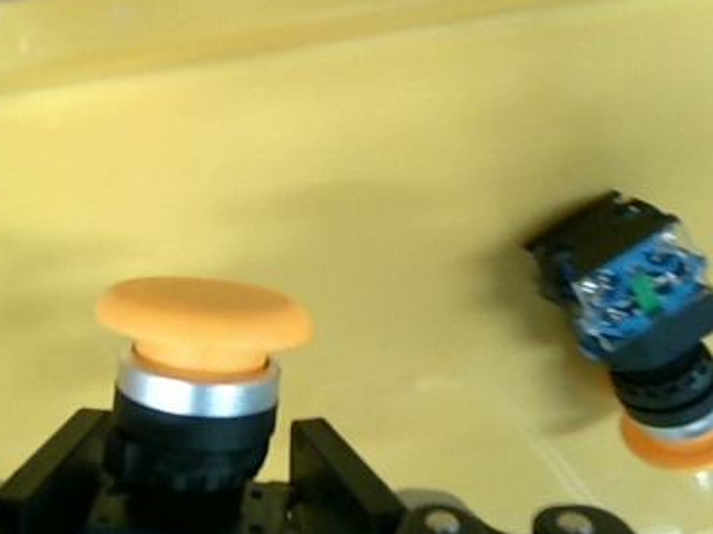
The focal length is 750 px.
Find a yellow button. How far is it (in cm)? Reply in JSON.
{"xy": [205, 320], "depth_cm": 13.0}
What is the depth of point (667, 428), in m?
0.214
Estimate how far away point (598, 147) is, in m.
0.218
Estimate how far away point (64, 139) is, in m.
0.194
